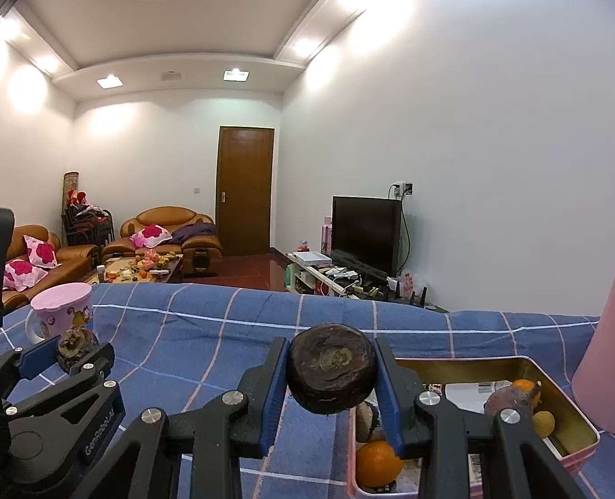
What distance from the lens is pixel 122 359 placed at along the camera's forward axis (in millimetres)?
267

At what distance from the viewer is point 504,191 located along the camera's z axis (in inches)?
38.37

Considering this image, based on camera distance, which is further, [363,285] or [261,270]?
[261,270]

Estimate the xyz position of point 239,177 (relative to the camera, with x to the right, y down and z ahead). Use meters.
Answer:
(-1.076, -1.143, 4.217)

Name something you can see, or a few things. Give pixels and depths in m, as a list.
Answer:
- dark round fruit (331, 373): 0.093 m

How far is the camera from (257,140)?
4.226m

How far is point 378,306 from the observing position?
32.1cm

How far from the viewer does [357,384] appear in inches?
3.52

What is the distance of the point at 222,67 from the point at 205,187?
186.0 centimetres

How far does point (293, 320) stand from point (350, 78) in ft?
8.382

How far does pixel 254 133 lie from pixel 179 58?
6.059ft

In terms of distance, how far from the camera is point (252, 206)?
437.1 cm

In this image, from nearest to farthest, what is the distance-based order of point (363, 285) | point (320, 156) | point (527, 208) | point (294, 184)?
point (527, 208)
point (363, 285)
point (320, 156)
point (294, 184)

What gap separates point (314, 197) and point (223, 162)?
77.07 inches

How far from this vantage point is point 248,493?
0.129 meters

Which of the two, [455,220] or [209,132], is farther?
[209,132]

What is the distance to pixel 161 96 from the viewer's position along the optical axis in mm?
3483

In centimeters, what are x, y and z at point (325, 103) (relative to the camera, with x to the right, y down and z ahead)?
(16.8, -159.2, 270.1)
